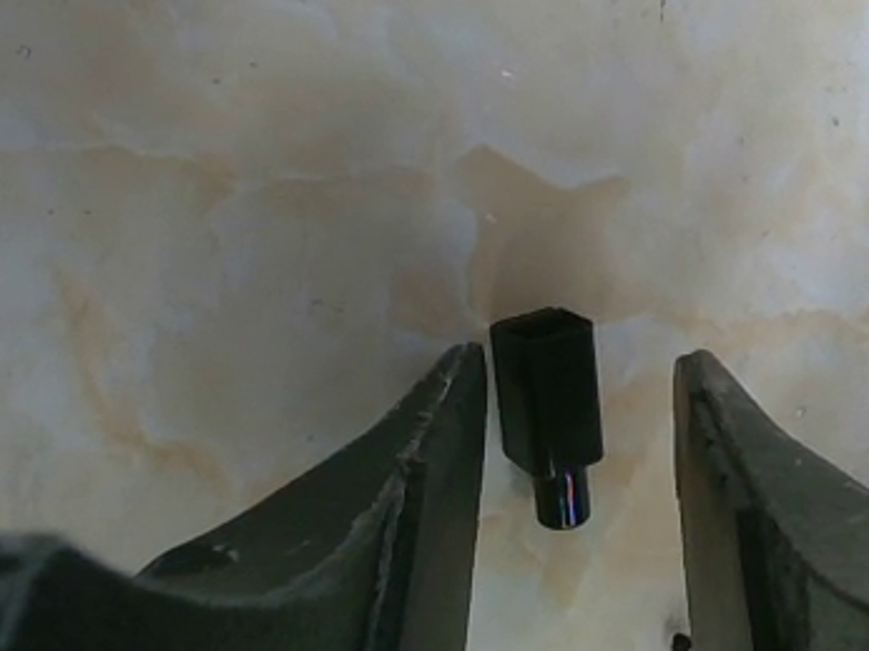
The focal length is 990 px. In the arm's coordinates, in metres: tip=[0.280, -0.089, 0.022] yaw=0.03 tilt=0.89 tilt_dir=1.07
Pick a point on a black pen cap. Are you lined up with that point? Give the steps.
Black pen cap: at (546, 408)
Spot straight below the gripper: (573, 373)
Gap right in the image ~ -0.004 m
Gap up in the image ~ -0.005 m
Image right, in the arm's axes = (cos(yaw), sin(yaw)) = (cos(0.03), sin(0.03)) = (1.000, 0.030)
Image up, in the arm's axes = (-sin(yaw), cos(yaw)) = (-0.030, 1.000)
Move = gap right * image right + gap up * image up = -0.004 * (1.000, 0.030) + (-0.005) * (-0.030, 1.000) = (-0.004, -0.005) m
Goal = tip + move = (0.280, -0.089) + (-0.004, -0.005) = (0.276, -0.094) m
Length of the move = sqrt((-0.004)**2 + (-0.005)**2) = 0.006 m
Lined up (within 0.02 m)? 0.006 < 0.02, so yes
